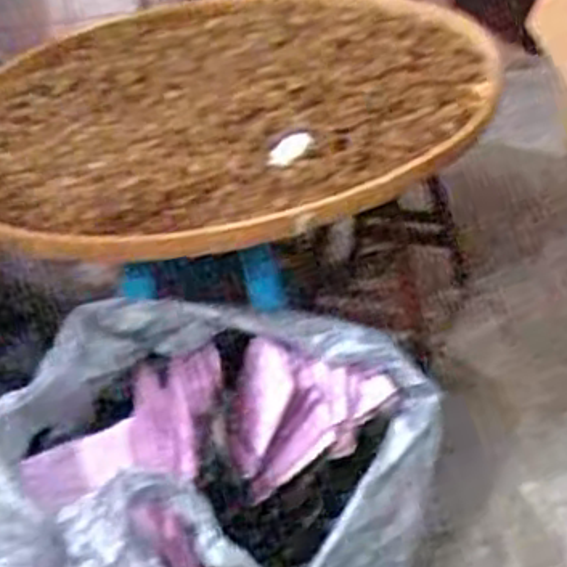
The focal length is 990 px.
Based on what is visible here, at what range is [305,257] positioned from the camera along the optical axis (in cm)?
207.1

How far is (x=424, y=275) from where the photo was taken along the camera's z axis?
2177mm

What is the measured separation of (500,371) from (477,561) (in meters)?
0.500

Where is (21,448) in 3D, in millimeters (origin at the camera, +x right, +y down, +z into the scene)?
(-390, 248, 1558)

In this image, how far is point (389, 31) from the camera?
7.395 ft

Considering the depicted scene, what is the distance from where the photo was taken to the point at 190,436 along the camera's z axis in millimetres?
1512

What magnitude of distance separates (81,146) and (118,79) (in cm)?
33.2

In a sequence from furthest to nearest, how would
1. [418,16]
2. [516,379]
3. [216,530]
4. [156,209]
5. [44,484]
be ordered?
[418,16] > [516,379] > [156,209] > [44,484] > [216,530]

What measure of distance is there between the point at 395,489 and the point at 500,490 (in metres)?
0.332

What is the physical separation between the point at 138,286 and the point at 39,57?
30.06 inches

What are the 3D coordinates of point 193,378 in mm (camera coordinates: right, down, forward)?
(-138, 148, 1585)

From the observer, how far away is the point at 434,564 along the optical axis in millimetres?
1593

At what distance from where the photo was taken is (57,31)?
9.088ft

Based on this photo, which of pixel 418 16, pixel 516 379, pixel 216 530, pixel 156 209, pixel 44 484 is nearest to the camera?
pixel 216 530

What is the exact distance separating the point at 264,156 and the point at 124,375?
51.9cm

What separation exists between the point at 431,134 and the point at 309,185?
0.292 meters

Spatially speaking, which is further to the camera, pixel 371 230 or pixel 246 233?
pixel 371 230

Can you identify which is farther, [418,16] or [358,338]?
[418,16]

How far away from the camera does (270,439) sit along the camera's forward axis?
59.32 inches

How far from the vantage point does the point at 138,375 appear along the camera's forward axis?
5.350ft

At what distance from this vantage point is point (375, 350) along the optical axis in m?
1.632

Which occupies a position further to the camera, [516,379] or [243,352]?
[516,379]

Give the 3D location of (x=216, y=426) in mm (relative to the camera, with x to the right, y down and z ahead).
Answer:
(-97, 211, 1498)
